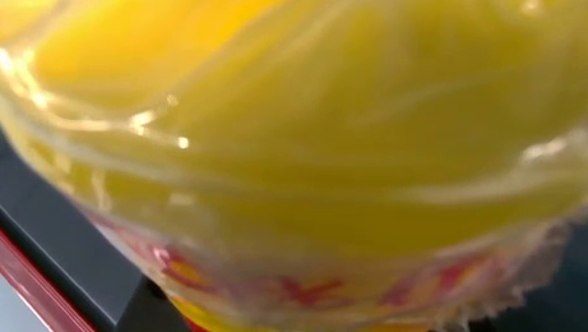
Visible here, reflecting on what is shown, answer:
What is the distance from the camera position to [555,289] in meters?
0.270

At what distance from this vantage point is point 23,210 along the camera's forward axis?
0.280 metres

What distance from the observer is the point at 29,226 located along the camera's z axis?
0.272 metres

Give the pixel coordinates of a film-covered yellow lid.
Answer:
(290,151)

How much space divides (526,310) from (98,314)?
0.844ft

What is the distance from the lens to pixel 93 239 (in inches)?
10.61

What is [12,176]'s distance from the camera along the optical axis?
298mm

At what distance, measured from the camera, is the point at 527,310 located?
26.0 cm

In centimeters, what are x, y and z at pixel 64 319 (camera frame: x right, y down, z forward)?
(-14.3, 9.6, 24.4)

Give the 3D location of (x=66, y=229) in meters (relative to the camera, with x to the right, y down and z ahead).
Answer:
(-0.157, 0.044, 0.273)

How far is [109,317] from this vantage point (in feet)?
0.775

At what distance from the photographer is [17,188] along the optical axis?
0.292m
